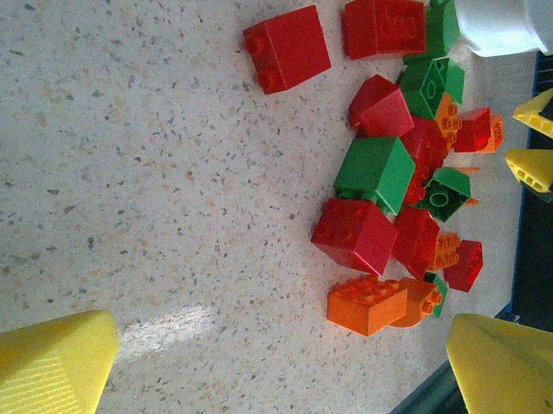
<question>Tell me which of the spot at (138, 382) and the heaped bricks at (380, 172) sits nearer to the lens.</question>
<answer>The spot at (138, 382).</answer>
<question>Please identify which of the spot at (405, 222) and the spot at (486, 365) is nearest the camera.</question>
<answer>The spot at (486, 365).</answer>
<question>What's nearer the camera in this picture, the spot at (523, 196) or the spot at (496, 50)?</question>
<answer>The spot at (496, 50).</answer>
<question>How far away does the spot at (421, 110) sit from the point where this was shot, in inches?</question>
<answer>9.8 inches.</answer>
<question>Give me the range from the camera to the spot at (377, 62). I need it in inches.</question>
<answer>9.2 inches.</answer>
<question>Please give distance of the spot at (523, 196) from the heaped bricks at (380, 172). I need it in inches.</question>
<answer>22.1 inches.</answer>
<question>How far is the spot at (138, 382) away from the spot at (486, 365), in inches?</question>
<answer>5.1 inches.</answer>
